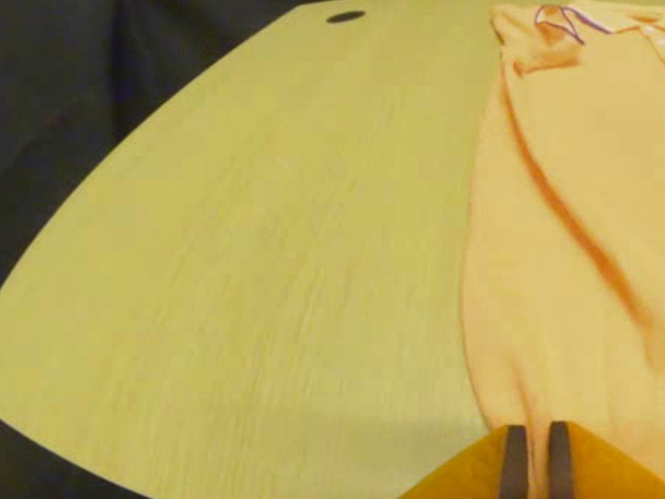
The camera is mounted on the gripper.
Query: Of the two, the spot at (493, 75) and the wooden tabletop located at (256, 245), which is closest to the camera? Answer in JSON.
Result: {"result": "wooden tabletop located at (256, 245)"}
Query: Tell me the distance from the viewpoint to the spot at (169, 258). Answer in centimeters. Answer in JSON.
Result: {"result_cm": 29.4}
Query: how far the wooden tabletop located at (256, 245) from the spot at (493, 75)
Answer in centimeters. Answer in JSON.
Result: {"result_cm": 25.9}
